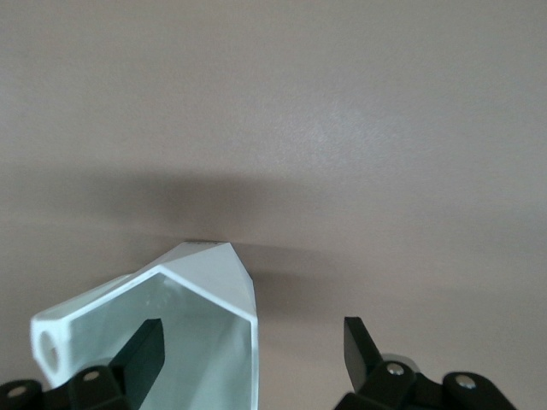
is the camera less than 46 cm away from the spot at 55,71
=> yes
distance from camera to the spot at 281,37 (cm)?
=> ~21.6 cm
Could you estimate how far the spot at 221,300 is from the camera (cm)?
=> ~14.4 cm
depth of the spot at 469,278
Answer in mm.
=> ~239 mm
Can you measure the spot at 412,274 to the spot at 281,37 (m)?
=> ~0.188 m
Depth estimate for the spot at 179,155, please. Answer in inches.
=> ~8.9 in
